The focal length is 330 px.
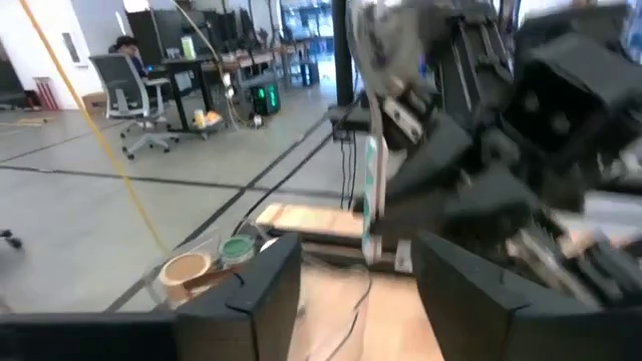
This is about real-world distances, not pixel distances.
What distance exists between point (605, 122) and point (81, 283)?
234.4 centimetres

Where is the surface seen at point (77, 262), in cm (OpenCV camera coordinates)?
(-154.8, 49.3, 202.4)

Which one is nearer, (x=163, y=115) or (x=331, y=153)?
(x=331, y=153)

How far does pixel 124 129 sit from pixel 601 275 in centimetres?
527.1

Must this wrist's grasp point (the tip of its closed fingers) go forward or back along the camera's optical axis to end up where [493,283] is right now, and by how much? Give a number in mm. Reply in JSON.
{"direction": "back", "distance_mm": 42}

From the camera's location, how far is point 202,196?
2.692 m

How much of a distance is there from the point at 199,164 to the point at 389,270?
10.353 feet

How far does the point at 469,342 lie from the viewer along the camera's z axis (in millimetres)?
70

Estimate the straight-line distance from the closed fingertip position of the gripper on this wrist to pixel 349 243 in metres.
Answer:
0.461

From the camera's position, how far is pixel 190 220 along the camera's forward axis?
236.0cm

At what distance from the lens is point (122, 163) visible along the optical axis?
3526 millimetres

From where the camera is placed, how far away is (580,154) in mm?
168

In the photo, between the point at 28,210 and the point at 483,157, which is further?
the point at 28,210

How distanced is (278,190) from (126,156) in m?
2.178

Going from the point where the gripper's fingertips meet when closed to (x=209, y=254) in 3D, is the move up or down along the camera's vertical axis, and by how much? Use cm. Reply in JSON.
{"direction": "down", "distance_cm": 6.9}

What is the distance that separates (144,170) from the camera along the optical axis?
10.822ft

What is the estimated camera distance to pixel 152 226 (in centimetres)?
233.0

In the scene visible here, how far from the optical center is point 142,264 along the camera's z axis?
1.950m

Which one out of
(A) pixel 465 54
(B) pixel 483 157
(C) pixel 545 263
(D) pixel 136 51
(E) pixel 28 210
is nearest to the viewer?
(C) pixel 545 263

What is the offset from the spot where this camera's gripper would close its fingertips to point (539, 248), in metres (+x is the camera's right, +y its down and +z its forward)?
(0.104, 0.015, 0.061)

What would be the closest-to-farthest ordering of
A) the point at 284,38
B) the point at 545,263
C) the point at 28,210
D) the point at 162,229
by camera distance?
the point at 545,263 → the point at 162,229 → the point at 28,210 → the point at 284,38

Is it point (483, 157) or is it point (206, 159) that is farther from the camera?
point (206, 159)

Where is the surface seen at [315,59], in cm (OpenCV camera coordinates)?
(-13.7, -210.6, 549.8)

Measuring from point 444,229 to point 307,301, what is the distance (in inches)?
13.70

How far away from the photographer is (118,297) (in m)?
1.711

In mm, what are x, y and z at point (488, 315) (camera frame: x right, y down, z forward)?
(32, 26, 63)

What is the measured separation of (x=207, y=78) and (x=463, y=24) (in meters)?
4.363
